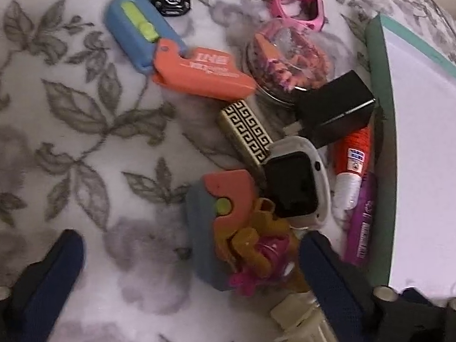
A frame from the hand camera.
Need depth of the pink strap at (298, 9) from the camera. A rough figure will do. 25 cm
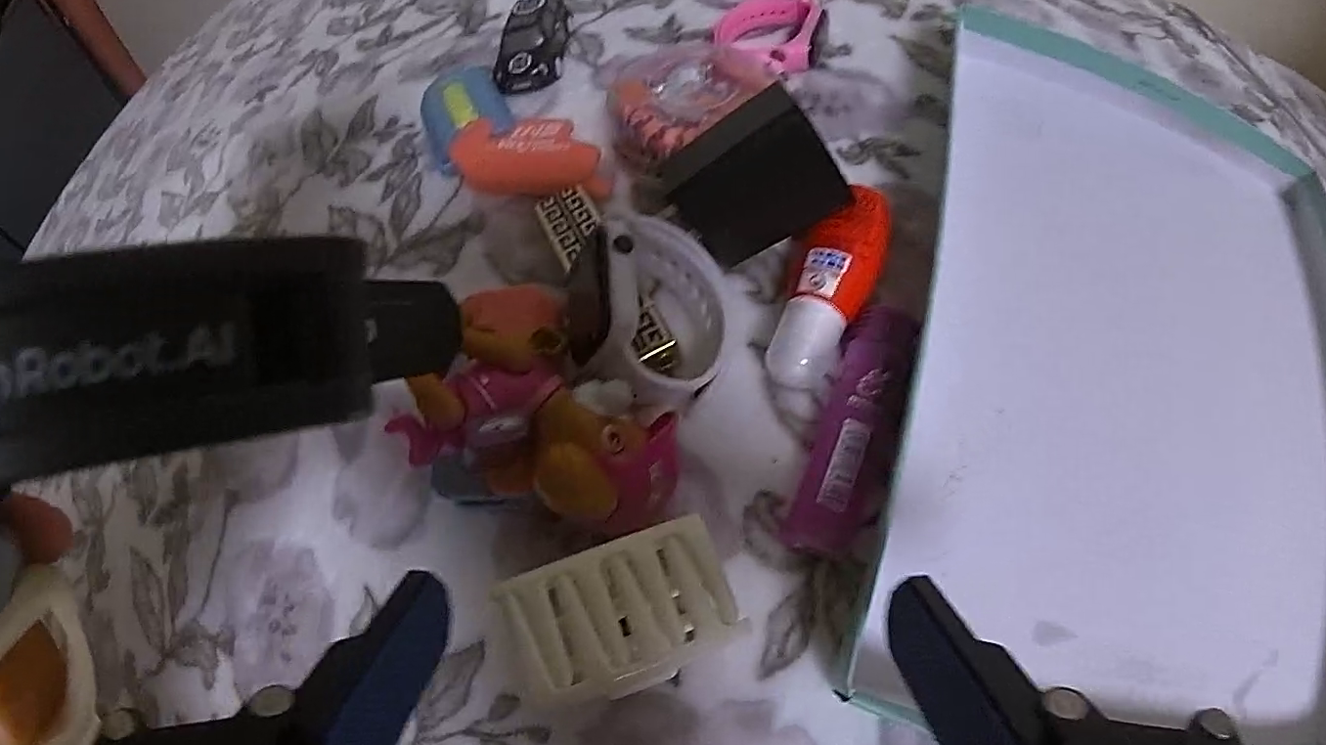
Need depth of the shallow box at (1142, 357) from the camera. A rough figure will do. 17 cm
